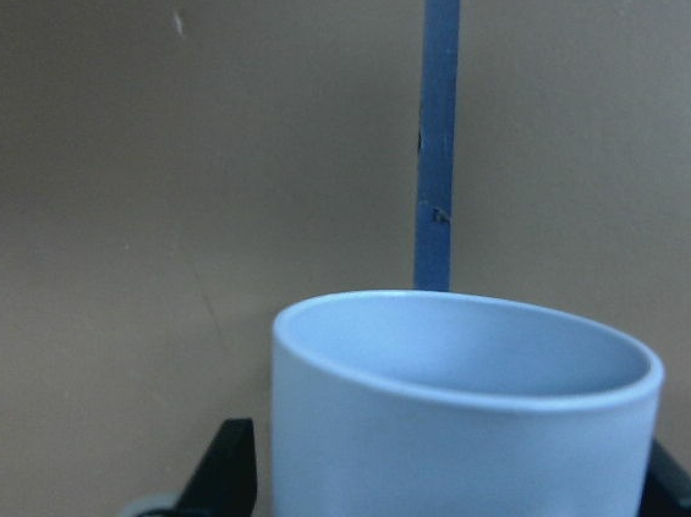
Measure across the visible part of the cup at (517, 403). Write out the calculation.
True span ≈ 10.2 cm
Edge pixels: (273, 403), (657, 403)
Span in the image = 657 - 273 = 384 px
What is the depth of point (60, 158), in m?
0.16
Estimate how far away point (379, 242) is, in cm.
16.1
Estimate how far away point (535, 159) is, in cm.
16.2
